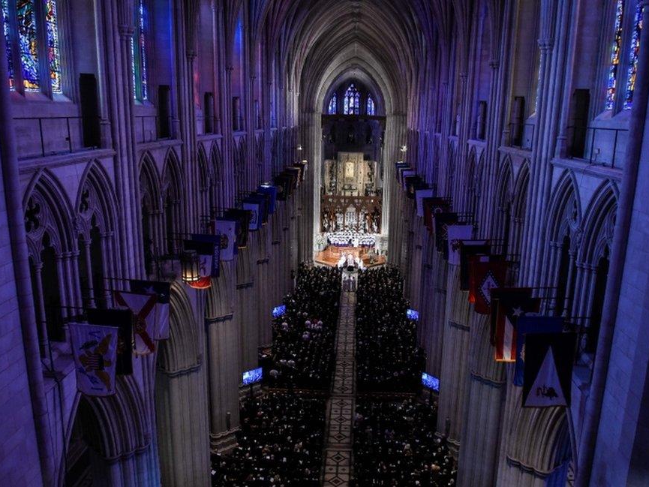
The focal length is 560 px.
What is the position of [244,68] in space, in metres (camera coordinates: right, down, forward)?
(-3.74, -8.15, 26.30)

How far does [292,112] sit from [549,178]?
3567 centimetres

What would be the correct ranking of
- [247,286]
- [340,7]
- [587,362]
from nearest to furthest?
[587,362]
[247,286]
[340,7]

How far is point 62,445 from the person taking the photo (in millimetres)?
10425

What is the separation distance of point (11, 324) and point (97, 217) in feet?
13.9

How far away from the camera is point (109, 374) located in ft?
33.8

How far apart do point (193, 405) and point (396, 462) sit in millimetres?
7442

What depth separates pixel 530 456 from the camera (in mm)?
13609

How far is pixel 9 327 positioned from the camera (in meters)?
8.90

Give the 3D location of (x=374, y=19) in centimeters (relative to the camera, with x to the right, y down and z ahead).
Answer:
(419, -1858, 4656)

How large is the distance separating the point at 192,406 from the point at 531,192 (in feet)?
41.5

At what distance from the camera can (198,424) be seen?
62.5ft

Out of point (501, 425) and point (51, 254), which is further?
point (501, 425)

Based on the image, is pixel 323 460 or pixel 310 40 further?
pixel 310 40

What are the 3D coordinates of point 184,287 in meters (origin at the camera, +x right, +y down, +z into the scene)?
(-4.36, 1.38, 17.61)

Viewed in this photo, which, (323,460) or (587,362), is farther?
(323,460)

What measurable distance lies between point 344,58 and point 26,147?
53.1 meters

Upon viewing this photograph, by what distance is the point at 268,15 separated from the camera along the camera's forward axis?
31.7 metres

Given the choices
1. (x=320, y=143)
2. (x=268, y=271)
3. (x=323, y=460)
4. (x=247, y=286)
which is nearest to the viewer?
(x=323, y=460)

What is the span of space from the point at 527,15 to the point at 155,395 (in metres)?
16.6

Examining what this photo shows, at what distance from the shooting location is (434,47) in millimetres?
31684

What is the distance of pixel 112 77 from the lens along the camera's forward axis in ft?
42.3

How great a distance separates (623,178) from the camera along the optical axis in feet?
29.4
